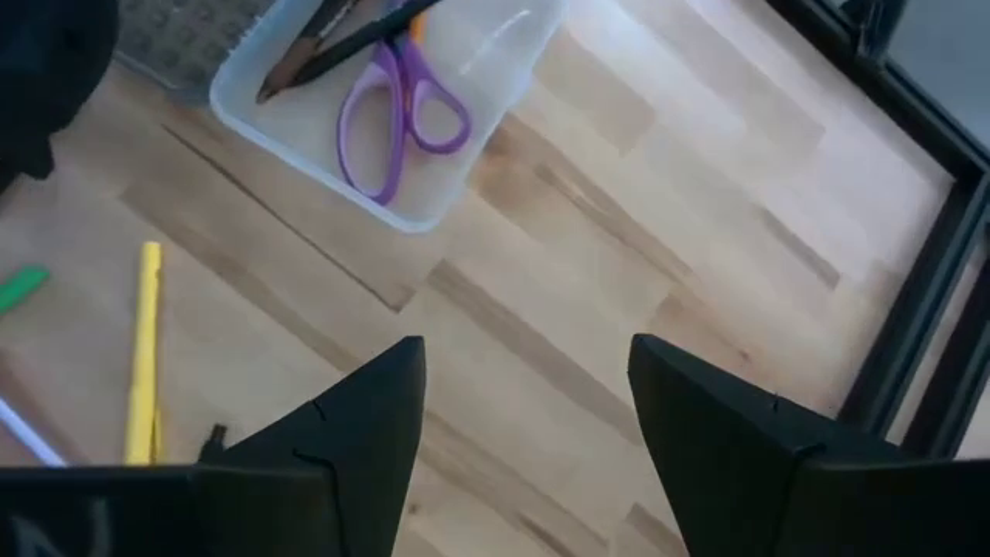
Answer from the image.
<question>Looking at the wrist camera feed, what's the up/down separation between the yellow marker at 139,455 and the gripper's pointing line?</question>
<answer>Down 11.5 centimeters.</answer>
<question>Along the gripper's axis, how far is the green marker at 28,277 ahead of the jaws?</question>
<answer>14.1 centimeters.</answer>
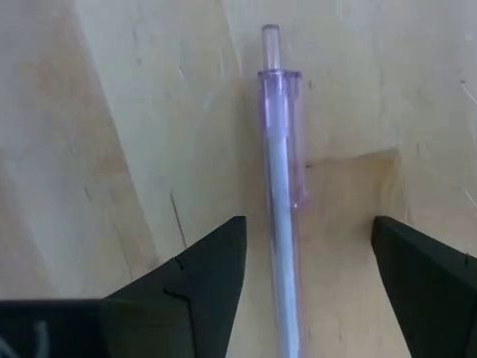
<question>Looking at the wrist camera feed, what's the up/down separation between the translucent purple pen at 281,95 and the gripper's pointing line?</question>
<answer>Up 4.5 centimeters.</answer>
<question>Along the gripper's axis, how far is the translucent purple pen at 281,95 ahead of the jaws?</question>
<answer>0.5 centimeters.</answer>
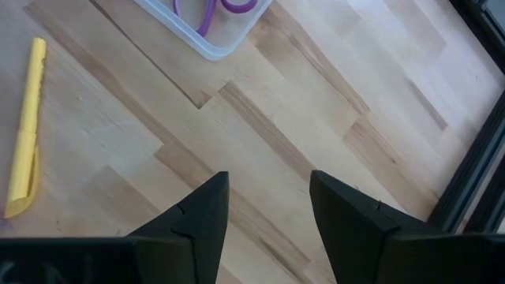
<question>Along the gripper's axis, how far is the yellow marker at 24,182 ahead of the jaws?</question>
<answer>7.3 centimeters.</answer>
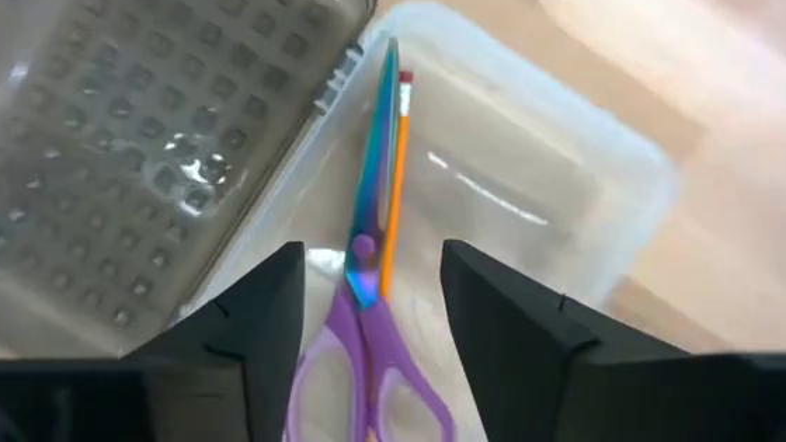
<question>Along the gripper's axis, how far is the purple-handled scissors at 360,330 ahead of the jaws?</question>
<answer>7.4 centimeters.</answer>
